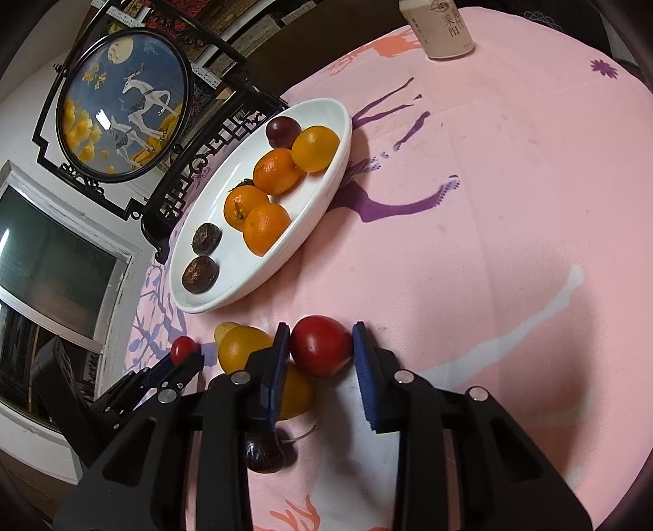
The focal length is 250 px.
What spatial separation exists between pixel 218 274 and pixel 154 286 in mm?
322

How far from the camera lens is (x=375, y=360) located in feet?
0.301

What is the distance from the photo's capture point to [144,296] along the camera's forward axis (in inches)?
17.60

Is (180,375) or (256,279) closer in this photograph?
(256,279)

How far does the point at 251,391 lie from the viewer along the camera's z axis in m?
0.077

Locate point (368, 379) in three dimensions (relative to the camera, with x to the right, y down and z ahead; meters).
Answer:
(0.016, 0.040, 0.083)

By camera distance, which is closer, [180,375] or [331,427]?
[331,427]

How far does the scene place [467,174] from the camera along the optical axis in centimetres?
12.1

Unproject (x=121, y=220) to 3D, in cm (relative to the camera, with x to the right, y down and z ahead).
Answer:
(-110.6, -25.0, 102.9)

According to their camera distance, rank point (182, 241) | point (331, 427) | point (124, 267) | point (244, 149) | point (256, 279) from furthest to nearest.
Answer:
1. point (124, 267)
2. point (244, 149)
3. point (182, 241)
4. point (256, 279)
5. point (331, 427)

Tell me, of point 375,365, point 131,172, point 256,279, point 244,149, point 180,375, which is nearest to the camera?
point 375,365

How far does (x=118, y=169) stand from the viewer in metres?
0.339

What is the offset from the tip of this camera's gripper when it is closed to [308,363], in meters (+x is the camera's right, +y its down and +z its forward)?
(-0.008, 0.008, -0.019)

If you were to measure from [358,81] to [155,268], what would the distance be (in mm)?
531

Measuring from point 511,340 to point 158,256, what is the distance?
1.802ft

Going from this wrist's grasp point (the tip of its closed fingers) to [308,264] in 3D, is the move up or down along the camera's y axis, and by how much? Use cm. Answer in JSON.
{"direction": "up", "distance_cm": 3.8}

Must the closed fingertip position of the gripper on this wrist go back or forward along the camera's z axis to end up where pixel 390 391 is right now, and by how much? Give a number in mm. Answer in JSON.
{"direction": "back", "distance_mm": 54}

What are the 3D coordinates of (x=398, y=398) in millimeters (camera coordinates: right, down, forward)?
(25, 44, 73)

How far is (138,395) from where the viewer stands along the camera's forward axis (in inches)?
6.59

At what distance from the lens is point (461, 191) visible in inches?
4.75

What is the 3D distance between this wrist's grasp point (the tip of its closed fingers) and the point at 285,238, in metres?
0.058

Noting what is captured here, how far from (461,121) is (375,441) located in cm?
20.4

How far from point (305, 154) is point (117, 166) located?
0.425 meters

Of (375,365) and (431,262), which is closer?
(375,365)

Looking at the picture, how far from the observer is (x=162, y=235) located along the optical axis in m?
0.469

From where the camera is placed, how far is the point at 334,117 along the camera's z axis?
0.197 meters

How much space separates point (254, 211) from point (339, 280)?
7.9 centimetres
